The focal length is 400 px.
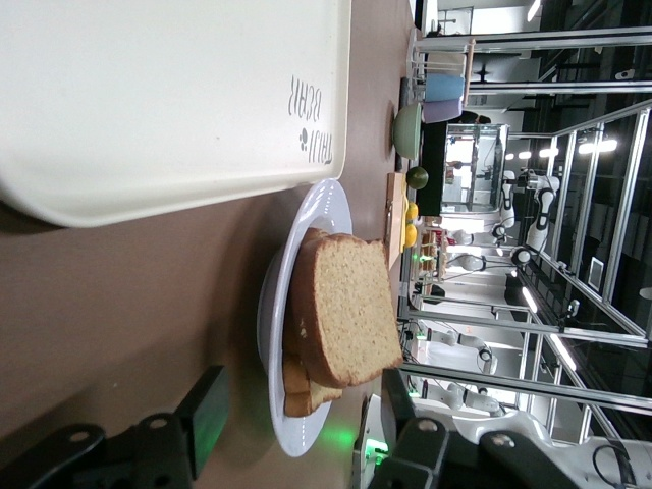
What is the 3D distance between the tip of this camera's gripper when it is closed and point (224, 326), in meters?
0.089

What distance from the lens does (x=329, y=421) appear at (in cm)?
53.3

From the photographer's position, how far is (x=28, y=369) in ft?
0.392

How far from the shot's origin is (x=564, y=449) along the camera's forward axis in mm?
728

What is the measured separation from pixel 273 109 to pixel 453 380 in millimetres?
1442

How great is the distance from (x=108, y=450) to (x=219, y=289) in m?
0.124

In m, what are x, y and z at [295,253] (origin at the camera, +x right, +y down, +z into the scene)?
(-0.022, 0.003, 0.265)

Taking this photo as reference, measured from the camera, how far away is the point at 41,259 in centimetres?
12.1

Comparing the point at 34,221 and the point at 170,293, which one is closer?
the point at 34,221

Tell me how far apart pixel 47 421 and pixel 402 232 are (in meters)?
1.133

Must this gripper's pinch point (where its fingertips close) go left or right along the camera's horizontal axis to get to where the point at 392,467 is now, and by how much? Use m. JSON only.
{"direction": "right", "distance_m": 0.025}

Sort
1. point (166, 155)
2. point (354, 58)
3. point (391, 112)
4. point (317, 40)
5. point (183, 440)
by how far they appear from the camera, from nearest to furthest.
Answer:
point (183, 440), point (166, 155), point (317, 40), point (354, 58), point (391, 112)

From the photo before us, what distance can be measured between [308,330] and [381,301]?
0.357 feet

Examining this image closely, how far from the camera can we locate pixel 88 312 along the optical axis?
13.9cm

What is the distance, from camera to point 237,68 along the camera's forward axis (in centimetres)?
22.4

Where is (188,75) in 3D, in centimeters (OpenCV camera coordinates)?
(-6.5, -8.0, 18.2)

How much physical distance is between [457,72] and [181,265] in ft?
3.846

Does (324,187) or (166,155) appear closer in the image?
(166,155)

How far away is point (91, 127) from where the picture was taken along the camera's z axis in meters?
0.133

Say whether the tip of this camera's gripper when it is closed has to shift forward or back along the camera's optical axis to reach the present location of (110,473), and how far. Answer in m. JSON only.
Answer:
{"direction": "back", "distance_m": 0.062}

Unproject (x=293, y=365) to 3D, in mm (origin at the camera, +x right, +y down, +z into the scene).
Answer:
(-24, 79, 268)

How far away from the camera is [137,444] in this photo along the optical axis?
10.7cm

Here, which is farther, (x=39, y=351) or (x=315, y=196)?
(x=315, y=196)

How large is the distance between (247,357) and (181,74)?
17.7 centimetres

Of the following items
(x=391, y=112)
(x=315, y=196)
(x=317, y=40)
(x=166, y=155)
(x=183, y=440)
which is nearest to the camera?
(x=183, y=440)

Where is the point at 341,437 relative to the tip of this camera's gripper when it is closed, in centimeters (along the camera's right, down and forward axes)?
(3.0, 23.8, 46.1)

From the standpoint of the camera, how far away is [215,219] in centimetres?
21.6
